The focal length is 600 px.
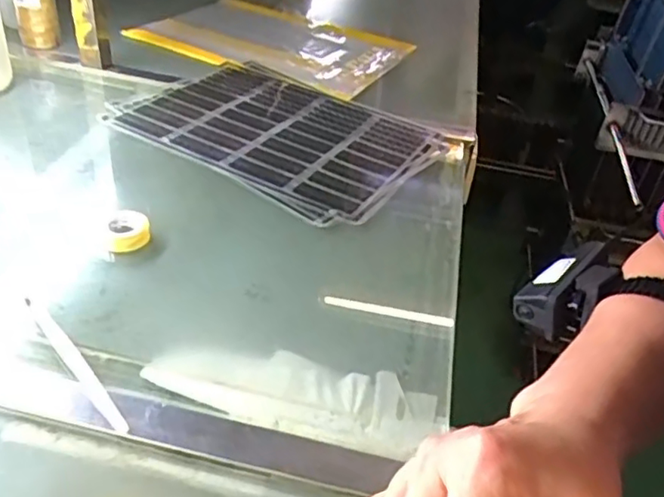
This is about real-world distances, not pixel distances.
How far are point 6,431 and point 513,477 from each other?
12.34 inches

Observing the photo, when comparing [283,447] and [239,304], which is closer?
[283,447]

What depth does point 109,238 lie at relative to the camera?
0.51m

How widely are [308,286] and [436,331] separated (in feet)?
0.37

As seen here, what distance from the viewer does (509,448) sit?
19.6 centimetres

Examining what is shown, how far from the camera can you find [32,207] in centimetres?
59.0

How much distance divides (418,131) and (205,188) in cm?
29.3

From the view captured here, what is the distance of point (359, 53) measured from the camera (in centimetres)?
100.0

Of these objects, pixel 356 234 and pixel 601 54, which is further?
pixel 601 54

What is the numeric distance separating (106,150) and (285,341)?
1.074ft

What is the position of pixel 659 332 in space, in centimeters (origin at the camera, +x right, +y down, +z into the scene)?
(15.8, 4.1, 29.2)

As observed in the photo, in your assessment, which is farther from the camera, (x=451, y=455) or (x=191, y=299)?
(x=191, y=299)

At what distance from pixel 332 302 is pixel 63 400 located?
21.1 centimetres

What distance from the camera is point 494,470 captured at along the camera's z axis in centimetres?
18.8

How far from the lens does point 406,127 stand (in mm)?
770

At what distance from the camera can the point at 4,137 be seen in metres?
0.69

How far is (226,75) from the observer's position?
33.19 inches

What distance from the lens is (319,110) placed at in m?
0.79

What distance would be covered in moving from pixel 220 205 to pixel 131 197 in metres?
0.08

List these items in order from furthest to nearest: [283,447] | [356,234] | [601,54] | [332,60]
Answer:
1. [601,54]
2. [332,60]
3. [356,234]
4. [283,447]

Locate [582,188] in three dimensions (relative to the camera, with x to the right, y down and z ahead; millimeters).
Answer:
(488, -118, 1171)

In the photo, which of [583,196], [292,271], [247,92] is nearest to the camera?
[292,271]

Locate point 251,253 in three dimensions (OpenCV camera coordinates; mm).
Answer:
(-71, 5, 528)
